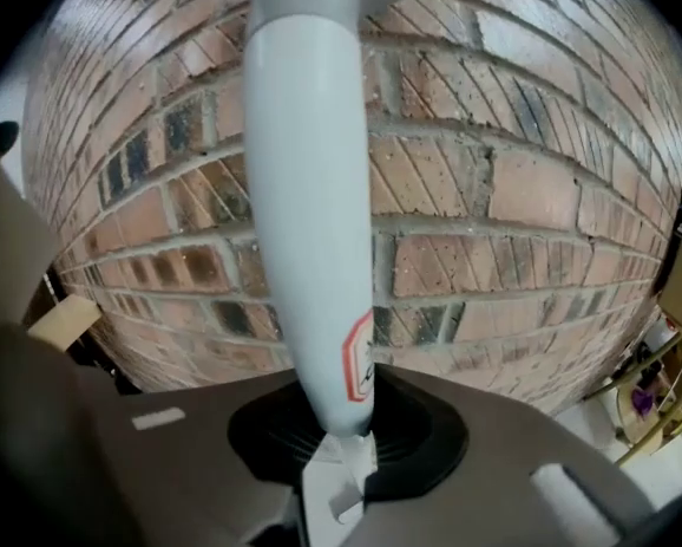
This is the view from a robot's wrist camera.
<question>Which is farther out, the surface at (254, 364) or the surface at (435, 183)?</question>
<answer>The surface at (254, 364).</answer>
<question>How far apart, point to point, are the surface at (378, 332) and the surface at (203, 214)?</question>
<answer>~17 cm.</answer>
<question>I wonder if the surface at (214, 269) is further away from the camera than the surface at (203, 214).</question>
<answer>Yep.</answer>
<question>Depth estimate for the surface at (198, 258), please.</question>
<answer>~14 cm.</answer>
<question>What's the depth to the surface at (378, 332)?</question>
<answer>~15 cm.</answer>
